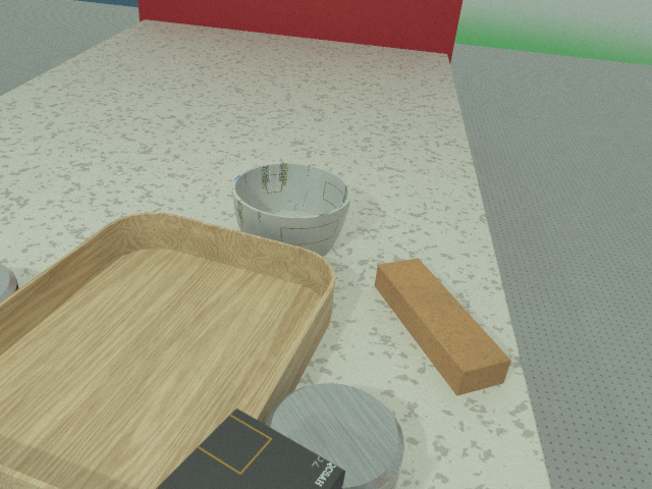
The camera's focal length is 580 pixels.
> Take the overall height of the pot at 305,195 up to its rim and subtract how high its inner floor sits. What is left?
0.050 metres.
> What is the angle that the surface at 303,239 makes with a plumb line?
11°.
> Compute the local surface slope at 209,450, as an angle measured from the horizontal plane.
0°.
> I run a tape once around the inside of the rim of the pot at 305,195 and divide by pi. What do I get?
0.109 metres.
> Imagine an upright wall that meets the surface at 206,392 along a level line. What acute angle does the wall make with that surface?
90°.
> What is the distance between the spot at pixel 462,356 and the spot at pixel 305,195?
0.265 metres.
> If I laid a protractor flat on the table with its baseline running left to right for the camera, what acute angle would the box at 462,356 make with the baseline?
68°.
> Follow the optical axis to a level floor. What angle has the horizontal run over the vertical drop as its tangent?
58°.
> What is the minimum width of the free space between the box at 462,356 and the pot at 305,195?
0.055 metres.
